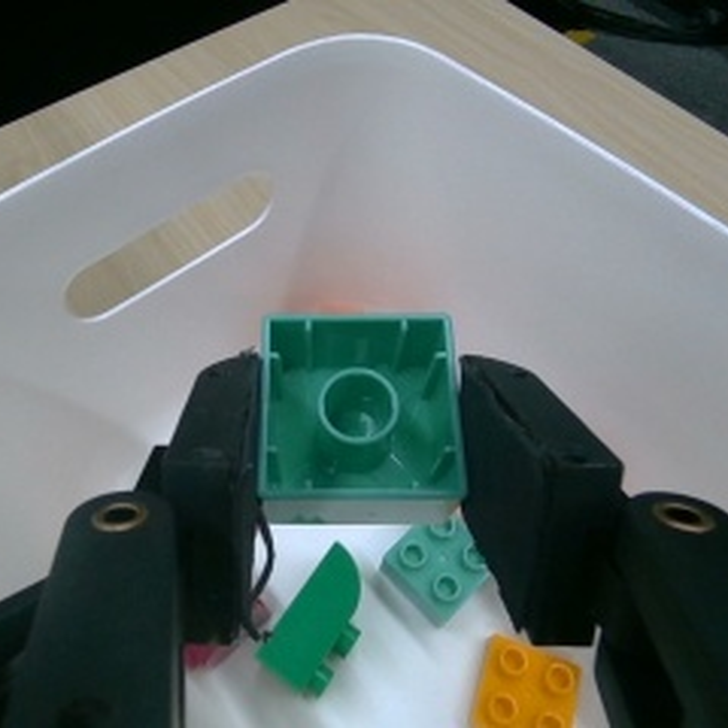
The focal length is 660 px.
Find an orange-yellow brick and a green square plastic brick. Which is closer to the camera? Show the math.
Orange-yellow brick: at (523, 677), depth ~ 22.9 cm
Green square plastic brick: at (359, 407), depth ~ 10.3 cm
Compare the depths: 10.3 < 22.9
Closer to the camera: green square plastic brick
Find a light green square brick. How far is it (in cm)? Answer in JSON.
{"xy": [435, 577], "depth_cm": 23.6}
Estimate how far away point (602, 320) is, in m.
0.208
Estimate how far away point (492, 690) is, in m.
0.229
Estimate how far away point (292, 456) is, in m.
0.101
